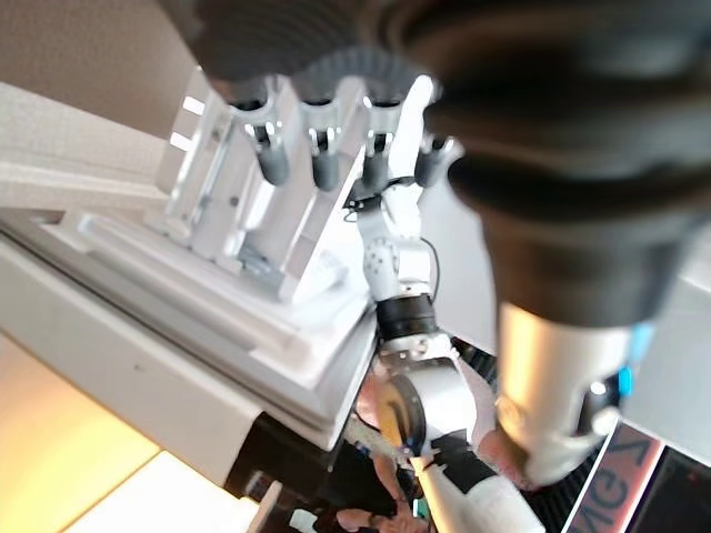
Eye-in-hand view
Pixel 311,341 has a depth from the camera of 23 centimeters.
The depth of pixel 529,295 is 8 centimeters.
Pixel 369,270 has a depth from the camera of 37 centimeters.
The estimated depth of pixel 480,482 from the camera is 28 centimeters.
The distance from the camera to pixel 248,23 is 7 centimeters.
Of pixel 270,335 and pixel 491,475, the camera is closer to pixel 270,335.
